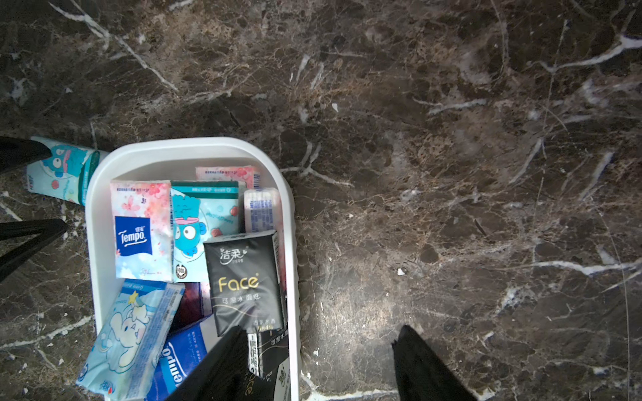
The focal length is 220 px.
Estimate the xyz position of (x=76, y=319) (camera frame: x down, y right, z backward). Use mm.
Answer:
(125, -282, -263)

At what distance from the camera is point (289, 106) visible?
0.711 ft

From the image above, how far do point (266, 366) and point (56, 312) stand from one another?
27.8cm

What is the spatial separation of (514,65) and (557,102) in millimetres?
46

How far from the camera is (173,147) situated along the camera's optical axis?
0.17 m

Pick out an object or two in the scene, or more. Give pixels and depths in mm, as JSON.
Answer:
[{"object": "storage box", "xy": [187, 141], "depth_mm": 163}]

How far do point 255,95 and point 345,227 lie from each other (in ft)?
0.49

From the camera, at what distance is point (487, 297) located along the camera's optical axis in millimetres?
207

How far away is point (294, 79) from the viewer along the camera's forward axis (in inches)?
8.44

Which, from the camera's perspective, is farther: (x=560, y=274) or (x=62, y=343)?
(x=62, y=343)

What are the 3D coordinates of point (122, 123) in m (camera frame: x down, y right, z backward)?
(-0.081, -0.207, -0.239)

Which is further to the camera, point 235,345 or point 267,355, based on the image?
point 267,355

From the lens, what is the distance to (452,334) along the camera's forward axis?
21.3 centimetres

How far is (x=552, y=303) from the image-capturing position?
0.659 feet

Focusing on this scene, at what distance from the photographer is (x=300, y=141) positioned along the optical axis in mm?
218

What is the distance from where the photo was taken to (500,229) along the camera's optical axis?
202 mm

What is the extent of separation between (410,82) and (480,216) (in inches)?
5.10
